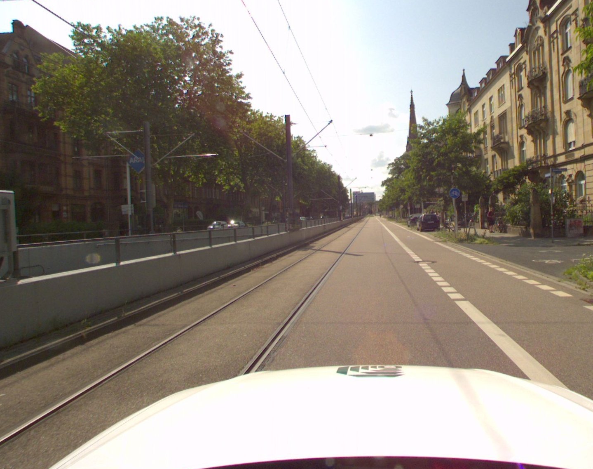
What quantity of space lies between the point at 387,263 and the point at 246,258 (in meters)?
4.79

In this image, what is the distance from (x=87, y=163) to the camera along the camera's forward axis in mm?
49845

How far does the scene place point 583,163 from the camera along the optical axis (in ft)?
78.5

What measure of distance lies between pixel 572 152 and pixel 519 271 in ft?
71.4

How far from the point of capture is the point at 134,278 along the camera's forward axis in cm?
784

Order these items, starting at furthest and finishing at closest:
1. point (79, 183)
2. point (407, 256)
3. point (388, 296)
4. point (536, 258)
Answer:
1. point (79, 183)
2. point (407, 256)
3. point (536, 258)
4. point (388, 296)

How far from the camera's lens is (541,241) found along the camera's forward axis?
17.8 meters

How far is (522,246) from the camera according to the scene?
1647cm

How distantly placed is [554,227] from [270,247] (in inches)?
577

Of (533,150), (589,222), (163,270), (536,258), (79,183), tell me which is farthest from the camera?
(79,183)

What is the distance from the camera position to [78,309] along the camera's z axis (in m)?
6.46

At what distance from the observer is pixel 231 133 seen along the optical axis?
41285 mm

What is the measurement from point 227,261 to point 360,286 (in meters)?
5.01

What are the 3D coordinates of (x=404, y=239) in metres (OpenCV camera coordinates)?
(6.74, 0.33, 23.85)

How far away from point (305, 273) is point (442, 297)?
4730 mm

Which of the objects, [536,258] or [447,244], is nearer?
[536,258]

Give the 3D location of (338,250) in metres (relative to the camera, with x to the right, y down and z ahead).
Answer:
(2.02, 0.69, 18.21)

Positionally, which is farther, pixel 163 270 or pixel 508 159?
pixel 508 159

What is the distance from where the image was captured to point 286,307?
6992 millimetres

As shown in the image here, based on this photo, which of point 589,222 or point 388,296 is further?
point 589,222

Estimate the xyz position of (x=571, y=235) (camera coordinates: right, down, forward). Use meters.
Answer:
(14.14, 0.11, 18.51)

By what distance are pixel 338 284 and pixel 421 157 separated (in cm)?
1811

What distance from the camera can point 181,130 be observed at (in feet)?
113
